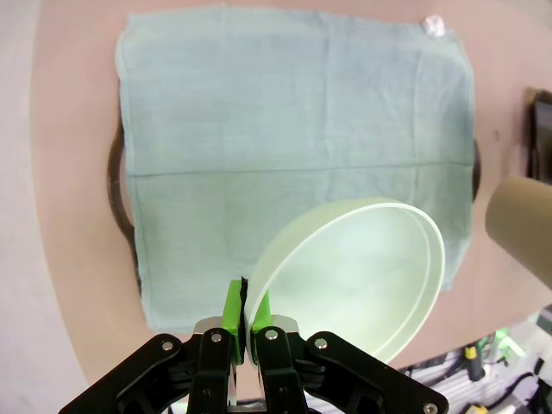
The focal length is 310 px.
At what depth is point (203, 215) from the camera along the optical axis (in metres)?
0.316

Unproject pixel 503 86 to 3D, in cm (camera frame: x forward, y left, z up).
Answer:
(35.5, -35.7, 19.4)

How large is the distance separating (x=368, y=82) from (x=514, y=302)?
49.7 cm

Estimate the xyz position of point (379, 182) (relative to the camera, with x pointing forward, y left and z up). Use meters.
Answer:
(0.342, -0.126, 0.036)

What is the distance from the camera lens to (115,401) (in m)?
0.077

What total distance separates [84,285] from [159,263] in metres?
0.106

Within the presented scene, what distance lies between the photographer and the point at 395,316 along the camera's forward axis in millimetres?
180

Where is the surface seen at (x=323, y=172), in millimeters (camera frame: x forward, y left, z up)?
(330, -57, 43)

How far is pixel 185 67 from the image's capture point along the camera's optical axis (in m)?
0.275

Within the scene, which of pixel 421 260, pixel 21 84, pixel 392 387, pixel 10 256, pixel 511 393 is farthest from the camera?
pixel 511 393

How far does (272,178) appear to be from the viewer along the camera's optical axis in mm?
322

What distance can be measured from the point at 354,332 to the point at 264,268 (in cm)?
9.0

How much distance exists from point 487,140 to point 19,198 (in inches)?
24.26

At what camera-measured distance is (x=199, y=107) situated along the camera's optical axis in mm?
294

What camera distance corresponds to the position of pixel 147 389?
0.090 metres

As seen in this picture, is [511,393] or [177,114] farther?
[511,393]

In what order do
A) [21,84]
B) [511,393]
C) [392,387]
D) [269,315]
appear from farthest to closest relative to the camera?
[511,393], [21,84], [269,315], [392,387]

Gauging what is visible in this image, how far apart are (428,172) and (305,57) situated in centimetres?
19.7

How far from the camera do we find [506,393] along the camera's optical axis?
68.5 cm

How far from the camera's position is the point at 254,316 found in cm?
11.8

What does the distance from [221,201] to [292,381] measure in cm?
24.9
